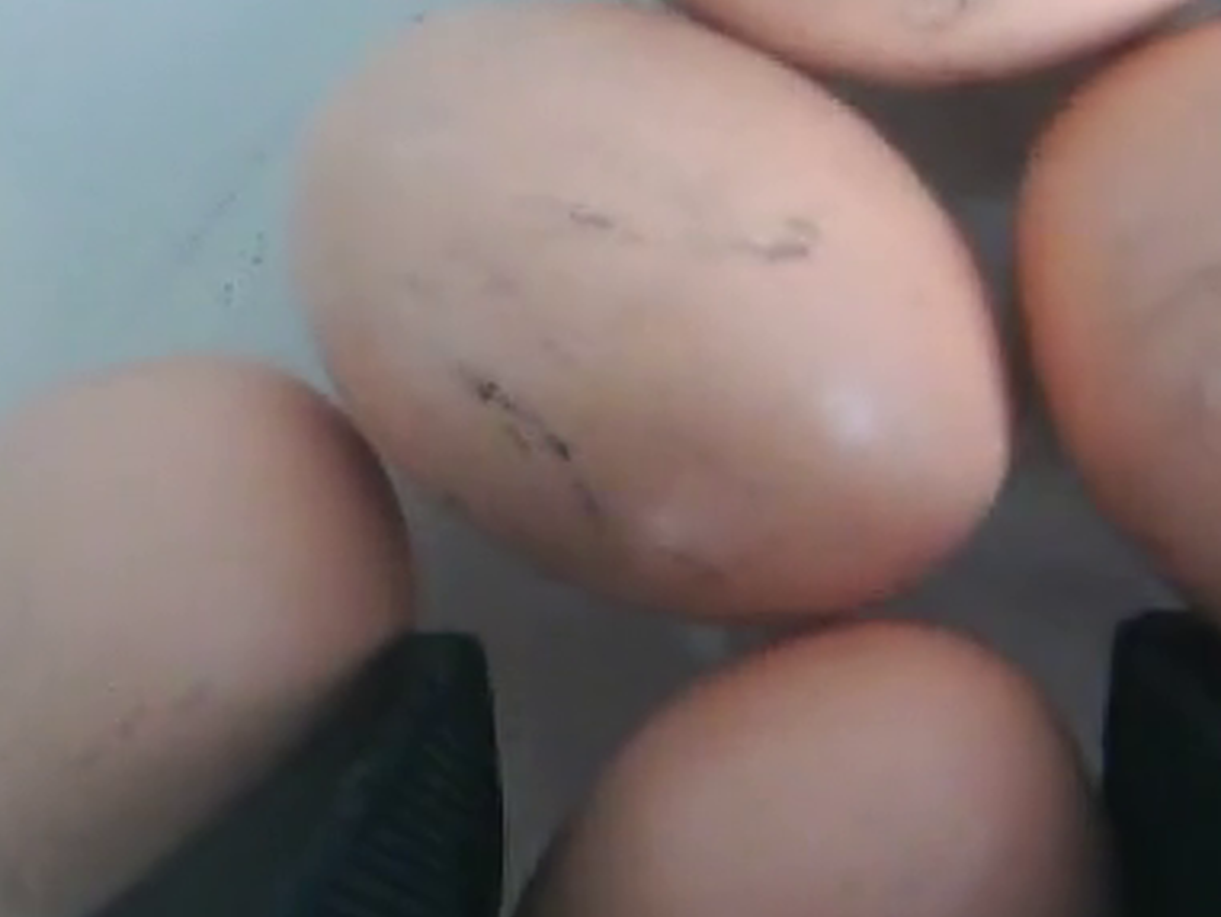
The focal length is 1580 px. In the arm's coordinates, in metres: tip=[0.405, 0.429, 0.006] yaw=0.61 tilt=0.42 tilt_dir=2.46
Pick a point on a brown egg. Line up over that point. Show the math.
Brown egg: pixel (822, 908)
Going straight down, the gripper lands at: (797, 746)
Offset right in the image ≈ 0.005 m
Offset up in the image ≈ -0.002 m
Image right, in the arm's axes = (cos(yaw), sin(yaw)) = (cos(0.61), sin(0.61)) = (0.820, 0.573)
Image up, in the arm's axes = (-sin(yaw), cos(yaw)) = (-0.573, 0.820)
Move = offset right × image right + offset up × image up = 0.005 × (0.820, 0.573) + (-0.002) × (-0.573, 0.820) = (0.005, 0.001) m
New position = tip + move = (0.405, 0.429) + (0.005, 0.001) = (0.410, 0.430) m
Length of the move = √(0.005² + 0.001²) = 0.005 m
Already lined up (within 0.02 m)? 0.005 < 0.02, so yes
